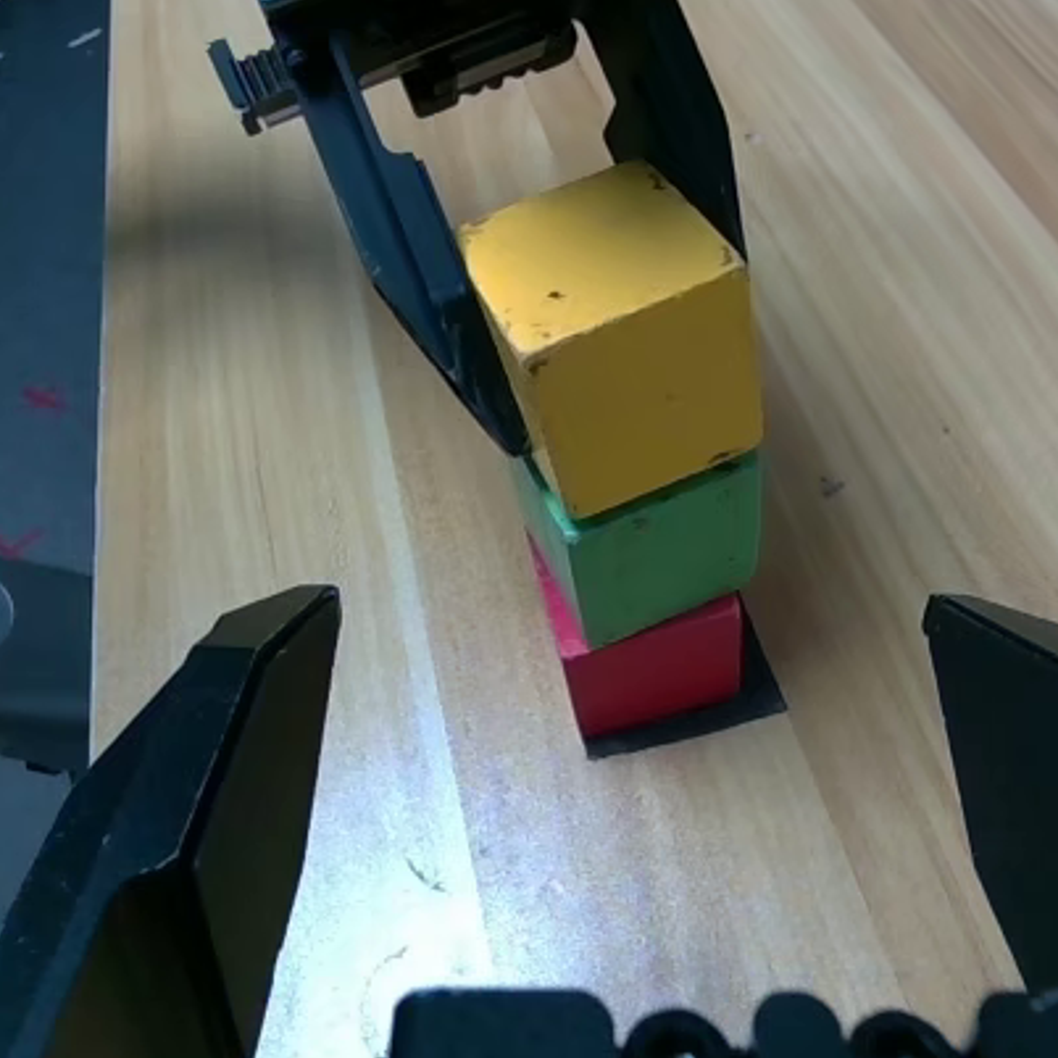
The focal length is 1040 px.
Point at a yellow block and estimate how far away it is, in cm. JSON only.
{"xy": [609, 288], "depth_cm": 17.1}
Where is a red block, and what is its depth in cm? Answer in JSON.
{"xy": [680, 667], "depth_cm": 23.4}
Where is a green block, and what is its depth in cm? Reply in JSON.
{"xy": [632, 564], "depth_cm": 20.4}
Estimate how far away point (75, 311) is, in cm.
155.7
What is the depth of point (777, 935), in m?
0.220
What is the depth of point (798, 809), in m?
0.235
